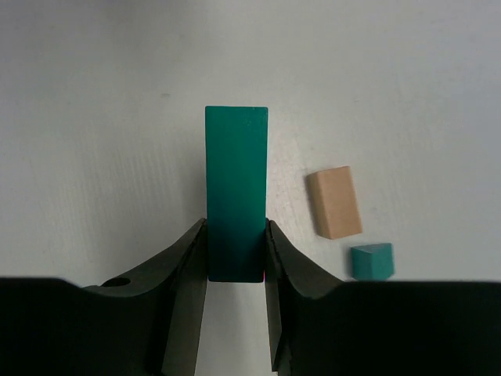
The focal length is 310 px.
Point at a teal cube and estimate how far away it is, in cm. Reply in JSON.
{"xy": [371, 260], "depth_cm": 21.8}
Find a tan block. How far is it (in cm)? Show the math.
Position in the image: (333, 197)
Opposite edges: (327, 170), (341, 237)
Span in pixels = √((341 − 327)² + (237 − 170)²) = 68 px
Actual span ≈ 4.9 cm
Distance = focal length × actual span ÷ span in pixels = 310 × 4.9 ÷ 68 = 22.3 cm
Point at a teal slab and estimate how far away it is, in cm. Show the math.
Position in the image: (236, 129)
Opposite edges: (236, 107), (236, 281)
Span in pixels = 281 − 107 = 174 px
Actual span ≈ 7.3 cm
Distance = focal length × actual span ÷ span in pixels = 310 × 7.3 ÷ 174 = 13.0 cm
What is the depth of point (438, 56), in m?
0.257
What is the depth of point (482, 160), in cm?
25.7
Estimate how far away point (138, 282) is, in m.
0.074
